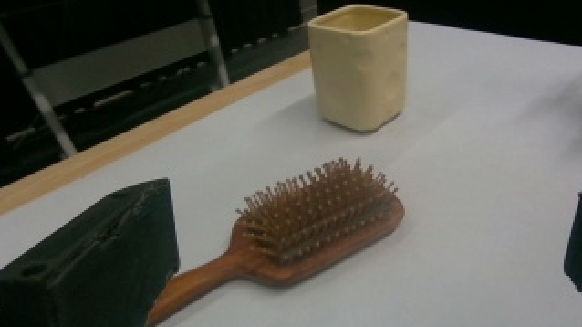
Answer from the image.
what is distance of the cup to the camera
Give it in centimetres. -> 38.4
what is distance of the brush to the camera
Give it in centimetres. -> 29.1
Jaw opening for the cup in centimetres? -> 9.9
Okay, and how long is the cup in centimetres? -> 14.0
